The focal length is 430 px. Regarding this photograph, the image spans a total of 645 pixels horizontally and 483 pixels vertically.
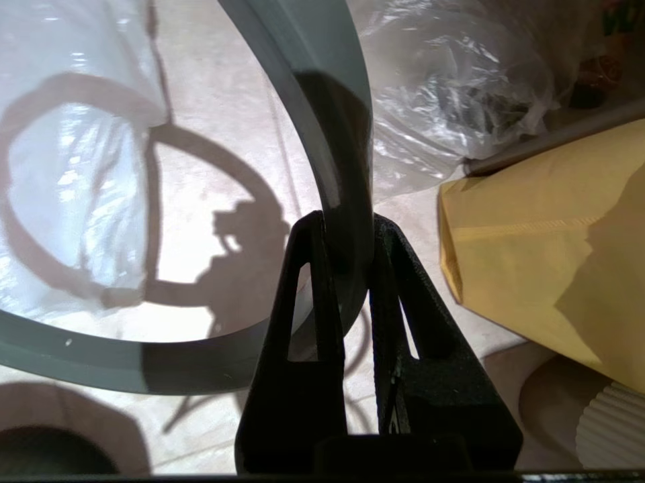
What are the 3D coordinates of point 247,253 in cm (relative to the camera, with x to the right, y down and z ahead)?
(-8.2, 1.4, 47.1)

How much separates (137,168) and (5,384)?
285 millimetres

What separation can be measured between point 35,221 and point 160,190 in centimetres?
13.4

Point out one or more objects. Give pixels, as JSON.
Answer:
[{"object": "clear plastic bag", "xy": [458, 100]}]

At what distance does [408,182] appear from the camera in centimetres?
47.5

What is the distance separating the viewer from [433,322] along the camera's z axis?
0.09 meters

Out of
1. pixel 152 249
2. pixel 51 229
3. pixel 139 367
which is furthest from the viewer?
pixel 152 249

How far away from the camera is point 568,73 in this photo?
457mm

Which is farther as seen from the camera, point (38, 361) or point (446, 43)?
point (446, 43)

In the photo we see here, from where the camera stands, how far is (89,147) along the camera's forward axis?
34.6 centimetres

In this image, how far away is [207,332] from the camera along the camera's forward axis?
46.5 cm

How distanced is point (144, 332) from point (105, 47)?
0.923ft

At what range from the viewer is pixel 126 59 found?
0.37 meters

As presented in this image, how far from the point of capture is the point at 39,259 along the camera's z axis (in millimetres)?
346

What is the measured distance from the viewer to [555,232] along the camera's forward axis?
33.6cm

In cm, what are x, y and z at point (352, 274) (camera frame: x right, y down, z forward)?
(0.8, 0.9, 11.8)

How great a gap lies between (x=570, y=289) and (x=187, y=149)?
0.39 m

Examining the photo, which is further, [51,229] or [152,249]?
[152,249]
